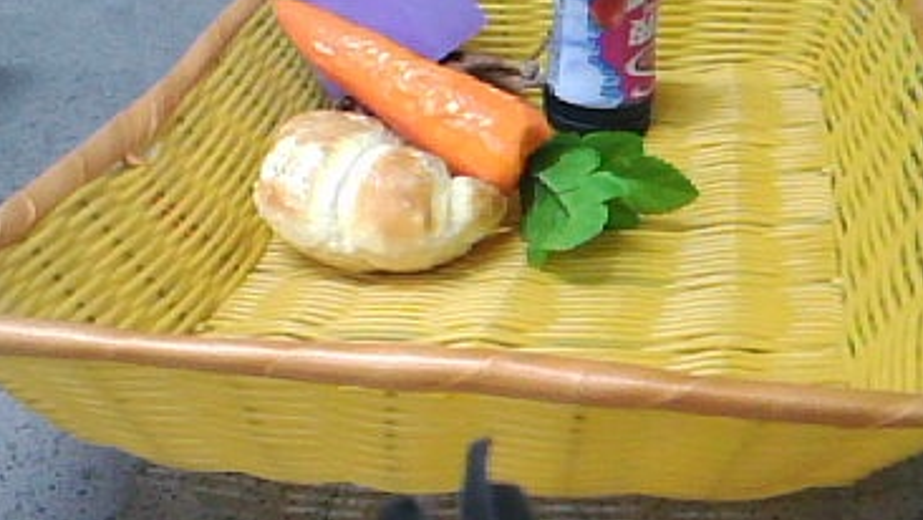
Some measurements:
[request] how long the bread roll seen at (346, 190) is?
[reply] Roughly 8cm.
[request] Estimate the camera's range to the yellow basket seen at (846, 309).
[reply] Somewhere near 41cm.
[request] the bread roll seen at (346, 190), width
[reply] I'd estimate 5cm.
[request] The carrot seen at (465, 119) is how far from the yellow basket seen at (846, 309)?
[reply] Close to 15cm.
